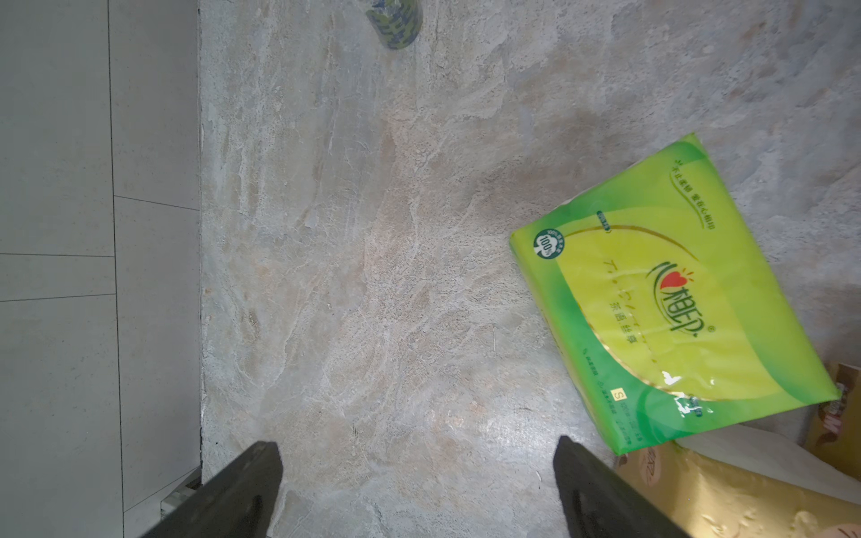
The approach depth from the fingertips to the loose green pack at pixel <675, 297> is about 6.4 centimeters.
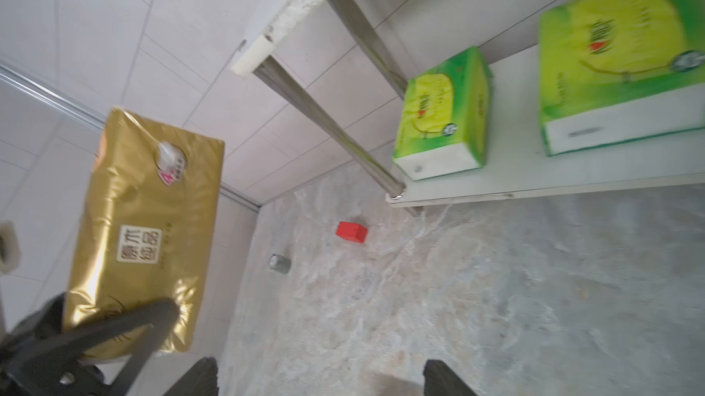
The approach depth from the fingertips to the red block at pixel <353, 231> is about 38.8 centimeters.
